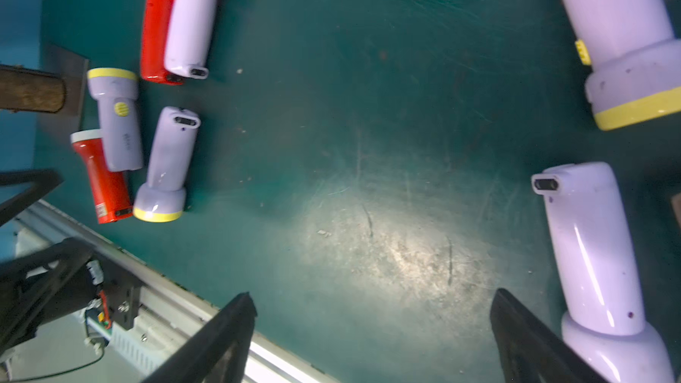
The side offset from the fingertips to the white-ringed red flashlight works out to 34.5 cm left.
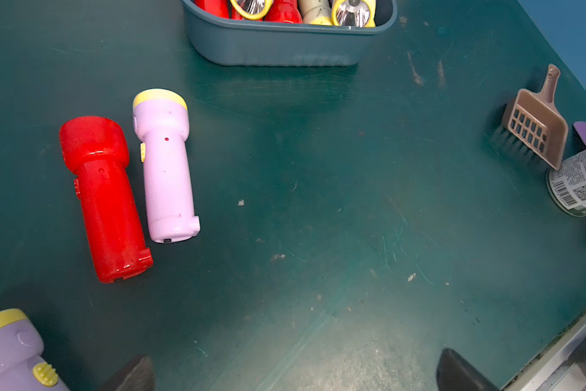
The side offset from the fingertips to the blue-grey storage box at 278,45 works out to 1.7 cm left.
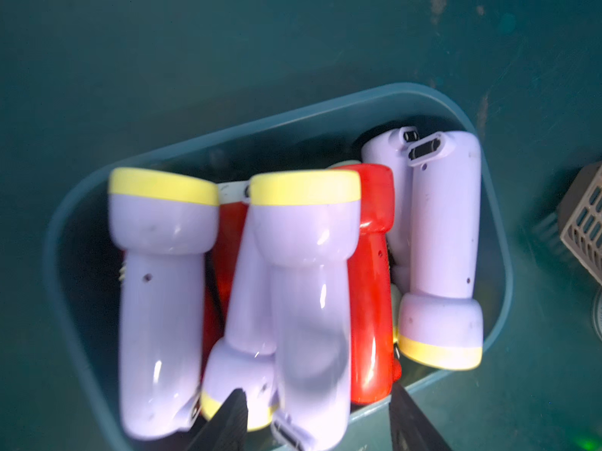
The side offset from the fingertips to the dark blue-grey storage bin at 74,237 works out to 12.1 cm left.
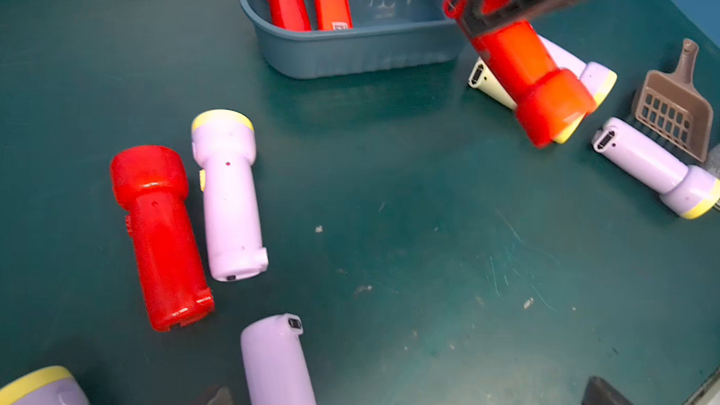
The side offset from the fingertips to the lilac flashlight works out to 7.5 cm left.
